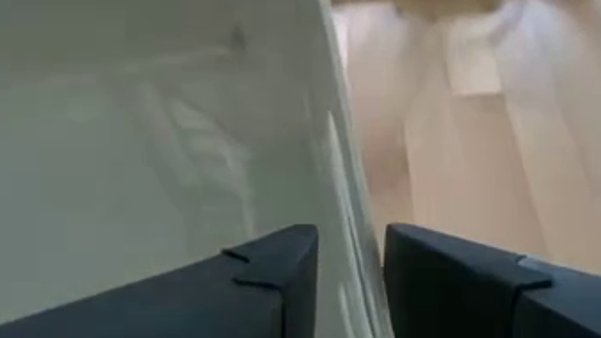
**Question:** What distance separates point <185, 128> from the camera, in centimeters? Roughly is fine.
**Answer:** 19 cm

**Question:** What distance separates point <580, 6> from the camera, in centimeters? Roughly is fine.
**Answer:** 64 cm

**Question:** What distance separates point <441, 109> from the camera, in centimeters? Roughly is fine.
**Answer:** 55 cm

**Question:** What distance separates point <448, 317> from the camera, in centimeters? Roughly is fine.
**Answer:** 7 cm

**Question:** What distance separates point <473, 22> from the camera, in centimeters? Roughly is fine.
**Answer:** 63 cm

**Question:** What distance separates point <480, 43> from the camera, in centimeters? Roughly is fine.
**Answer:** 61 cm

